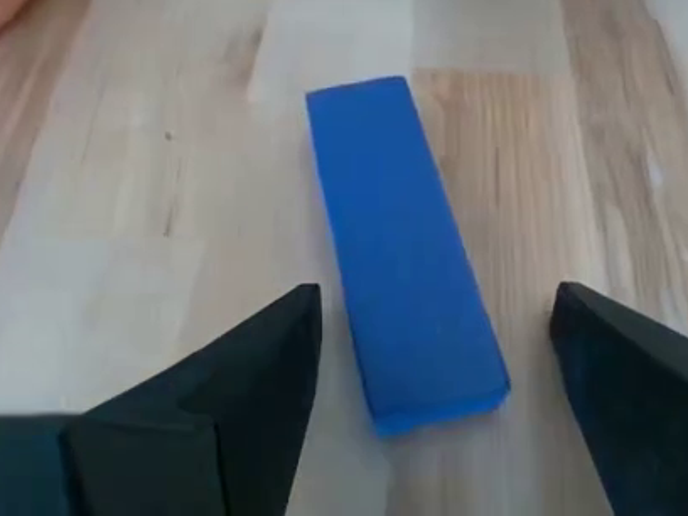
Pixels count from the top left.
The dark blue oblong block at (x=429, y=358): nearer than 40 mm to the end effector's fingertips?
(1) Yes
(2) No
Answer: 1
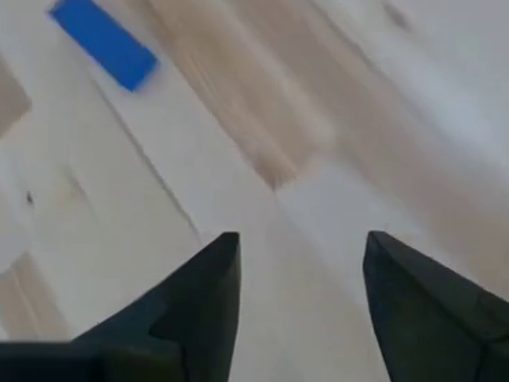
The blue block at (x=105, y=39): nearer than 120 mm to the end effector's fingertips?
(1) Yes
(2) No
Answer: 2
